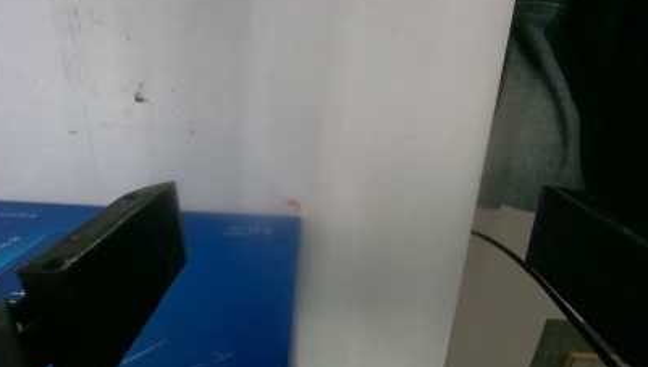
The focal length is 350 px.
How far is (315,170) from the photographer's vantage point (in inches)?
10.54

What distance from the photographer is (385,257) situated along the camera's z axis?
0.293 m

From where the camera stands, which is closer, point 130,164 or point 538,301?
point 130,164

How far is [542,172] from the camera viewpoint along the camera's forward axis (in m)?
0.354

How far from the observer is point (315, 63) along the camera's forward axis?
0.801 ft

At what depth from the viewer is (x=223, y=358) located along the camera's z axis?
0.489ft

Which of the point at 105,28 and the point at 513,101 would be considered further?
the point at 513,101

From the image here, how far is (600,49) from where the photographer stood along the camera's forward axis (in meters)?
0.301

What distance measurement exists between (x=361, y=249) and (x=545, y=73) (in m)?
0.243

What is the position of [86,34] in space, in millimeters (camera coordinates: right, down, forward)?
(-161, -101, 234)

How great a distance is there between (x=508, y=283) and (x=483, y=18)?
96.6 centimetres

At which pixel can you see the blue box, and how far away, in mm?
(236, 296), 185 mm

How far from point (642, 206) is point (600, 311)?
324 millimetres

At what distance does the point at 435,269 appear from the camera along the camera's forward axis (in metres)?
0.297

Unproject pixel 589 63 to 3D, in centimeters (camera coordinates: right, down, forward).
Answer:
(23.4, -10.6, 31.0)

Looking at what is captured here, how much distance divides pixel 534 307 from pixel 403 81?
1072 millimetres

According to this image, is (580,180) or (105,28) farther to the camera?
(580,180)

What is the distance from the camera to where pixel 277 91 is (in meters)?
0.249
